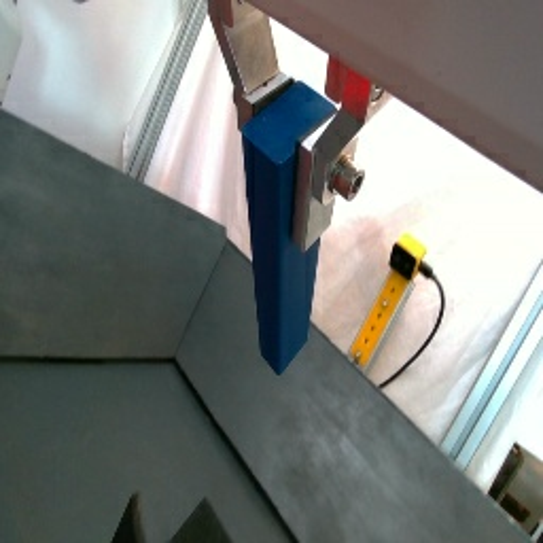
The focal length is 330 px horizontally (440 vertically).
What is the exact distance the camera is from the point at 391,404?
0.487 metres

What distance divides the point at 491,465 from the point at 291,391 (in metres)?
0.302

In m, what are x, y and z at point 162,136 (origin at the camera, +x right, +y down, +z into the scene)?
(-0.304, -0.303, 0.977)

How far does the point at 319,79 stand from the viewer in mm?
748

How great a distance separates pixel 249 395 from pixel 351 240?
29.6 centimetres

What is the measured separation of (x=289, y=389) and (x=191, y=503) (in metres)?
0.193

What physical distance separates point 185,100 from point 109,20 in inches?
9.40

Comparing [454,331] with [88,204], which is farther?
[454,331]

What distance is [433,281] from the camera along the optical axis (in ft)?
1.887

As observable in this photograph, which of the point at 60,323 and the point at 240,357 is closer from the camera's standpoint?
the point at 60,323

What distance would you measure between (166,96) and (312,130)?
958 millimetres

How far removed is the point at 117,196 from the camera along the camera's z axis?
480 millimetres

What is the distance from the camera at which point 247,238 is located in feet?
2.461

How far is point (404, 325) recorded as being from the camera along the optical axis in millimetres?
589

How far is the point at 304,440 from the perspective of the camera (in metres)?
0.457

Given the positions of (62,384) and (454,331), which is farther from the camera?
(454,331)

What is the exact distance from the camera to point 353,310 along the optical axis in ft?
2.054

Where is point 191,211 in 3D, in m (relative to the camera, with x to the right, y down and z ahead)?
(-0.134, -0.086, 0.610)

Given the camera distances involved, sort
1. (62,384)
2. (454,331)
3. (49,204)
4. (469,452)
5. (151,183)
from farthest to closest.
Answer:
(151,183), (454,331), (469,452), (49,204), (62,384)

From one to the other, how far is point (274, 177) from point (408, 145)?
585 mm

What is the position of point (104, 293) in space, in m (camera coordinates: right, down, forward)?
(-0.215, 0.020, 0.443)

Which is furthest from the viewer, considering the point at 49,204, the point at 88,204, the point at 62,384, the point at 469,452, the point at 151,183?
the point at 151,183

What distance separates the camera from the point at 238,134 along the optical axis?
0.812 m
